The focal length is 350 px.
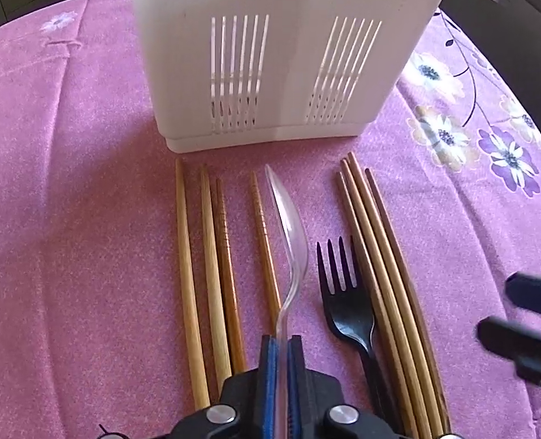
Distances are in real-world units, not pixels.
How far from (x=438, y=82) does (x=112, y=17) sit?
316 millimetres

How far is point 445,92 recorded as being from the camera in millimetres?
271

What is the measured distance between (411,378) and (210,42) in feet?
0.611

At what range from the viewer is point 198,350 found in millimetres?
152

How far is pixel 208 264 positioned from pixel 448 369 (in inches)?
5.69

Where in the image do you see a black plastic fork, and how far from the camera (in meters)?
(346, 304), 0.171 meters

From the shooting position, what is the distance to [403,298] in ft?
0.574

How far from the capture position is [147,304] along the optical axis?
16.3 centimetres

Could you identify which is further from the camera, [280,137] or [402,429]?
[280,137]

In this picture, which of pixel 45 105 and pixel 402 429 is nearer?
pixel 402 429

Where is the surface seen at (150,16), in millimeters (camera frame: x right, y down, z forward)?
(-47, -81, 114)

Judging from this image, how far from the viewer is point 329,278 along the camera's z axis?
179 mm

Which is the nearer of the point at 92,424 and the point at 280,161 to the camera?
the point at 92,424

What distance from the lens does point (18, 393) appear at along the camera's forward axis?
0.131 metres

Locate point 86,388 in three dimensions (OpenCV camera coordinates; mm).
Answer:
(-92, 80, 139)

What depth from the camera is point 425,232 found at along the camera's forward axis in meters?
0.201

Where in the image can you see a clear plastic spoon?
(290, 241)

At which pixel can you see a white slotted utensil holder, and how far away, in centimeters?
(282, 21), 13.1 centimeters

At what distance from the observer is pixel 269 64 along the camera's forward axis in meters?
0.153

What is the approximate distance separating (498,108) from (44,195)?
388mm
